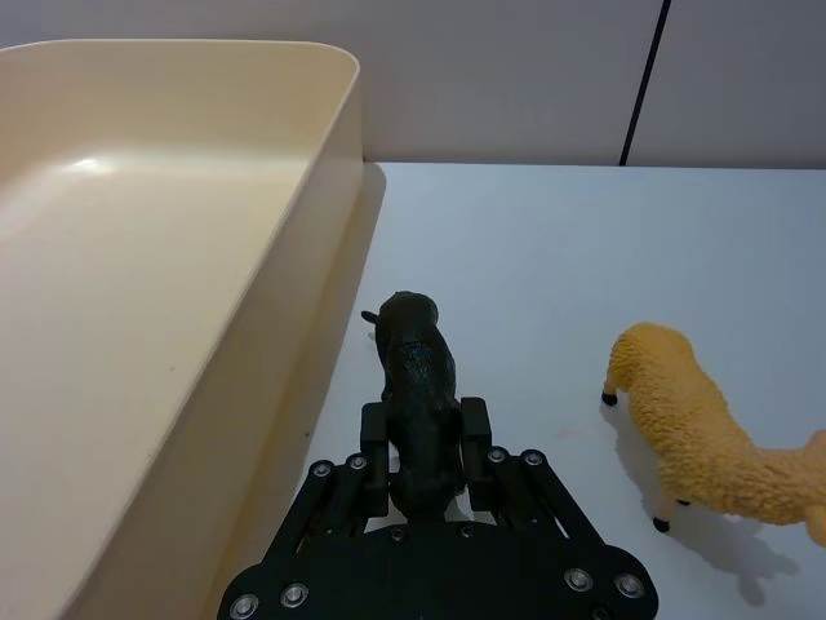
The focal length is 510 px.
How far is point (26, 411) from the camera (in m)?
0.22
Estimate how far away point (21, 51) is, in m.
0.32
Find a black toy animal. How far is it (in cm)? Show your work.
Location: (413, 350)
Edge pixels: (386, 411), (457, 400)
Apparent size = √((457 − 386)² + (411 − 400)²) = 72 px
Physical size ≈ 2.3 cm
Distance from the camera = focal length × physical size ÷ apparent size = 510 × 2.3 ÷ 72 = 16.3 cm
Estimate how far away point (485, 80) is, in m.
0.32
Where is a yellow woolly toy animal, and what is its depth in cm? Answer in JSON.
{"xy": [697, 438], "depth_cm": 14.6}
